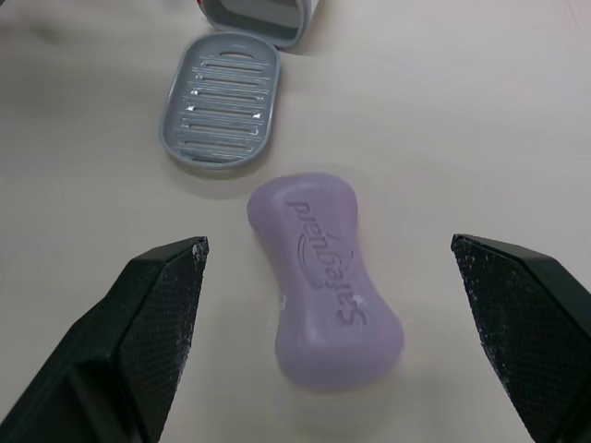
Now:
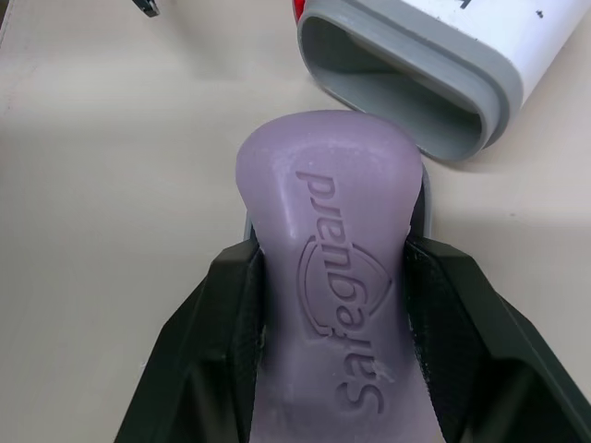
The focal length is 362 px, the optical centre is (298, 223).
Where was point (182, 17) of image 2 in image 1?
out of view
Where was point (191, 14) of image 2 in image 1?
out of view
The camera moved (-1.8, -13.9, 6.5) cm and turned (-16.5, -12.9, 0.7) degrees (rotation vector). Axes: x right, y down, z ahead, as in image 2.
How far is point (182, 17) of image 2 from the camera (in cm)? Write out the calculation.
Same point in image 1: out of view, so can't triangulate
Depth ≈ 15.4 cm
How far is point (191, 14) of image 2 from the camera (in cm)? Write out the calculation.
Same point in image 1: out of view, so can't triangulate
Depth ≈ 15.4 cm
